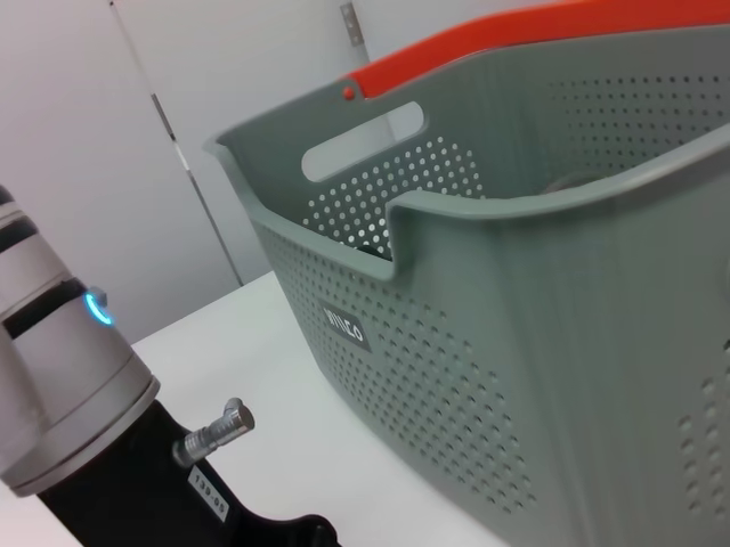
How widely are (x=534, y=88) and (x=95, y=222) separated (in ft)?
1.62

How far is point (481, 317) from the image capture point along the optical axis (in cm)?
23.4

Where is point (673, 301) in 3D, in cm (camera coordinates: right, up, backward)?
(9.2, -0.7, -21.1)

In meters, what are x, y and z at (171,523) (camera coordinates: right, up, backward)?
(-0.077, -0.096, -0.270)

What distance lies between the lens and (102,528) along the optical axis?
262 mm

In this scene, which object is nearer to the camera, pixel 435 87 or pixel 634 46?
pixel 634 46

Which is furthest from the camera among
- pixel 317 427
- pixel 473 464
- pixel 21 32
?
pixel 21 32

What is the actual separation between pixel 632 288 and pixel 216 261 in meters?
0.68

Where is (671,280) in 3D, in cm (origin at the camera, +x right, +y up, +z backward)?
(8.9, -0.1, -20.7)

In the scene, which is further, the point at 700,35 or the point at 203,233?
the point at 203,233

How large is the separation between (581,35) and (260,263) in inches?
19.48

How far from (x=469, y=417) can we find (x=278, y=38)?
23.28 inches

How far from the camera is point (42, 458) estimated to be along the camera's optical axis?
0.25 metres

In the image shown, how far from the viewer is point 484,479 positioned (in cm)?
30.9

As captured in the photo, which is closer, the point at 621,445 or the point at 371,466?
the point at 621,445

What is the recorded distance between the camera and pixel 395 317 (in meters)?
0.30

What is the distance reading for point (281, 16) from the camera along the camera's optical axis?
75.6 centimetres

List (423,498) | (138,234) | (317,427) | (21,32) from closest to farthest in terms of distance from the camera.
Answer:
(423,498) < (317,427) < (21,32) < (138,234)

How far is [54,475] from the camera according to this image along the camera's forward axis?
24.9 centimetres

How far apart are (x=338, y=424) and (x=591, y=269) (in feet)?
0.99

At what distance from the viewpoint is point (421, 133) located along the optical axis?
1.803ft

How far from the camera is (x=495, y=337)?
23.5cm

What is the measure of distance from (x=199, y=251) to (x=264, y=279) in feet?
0.38
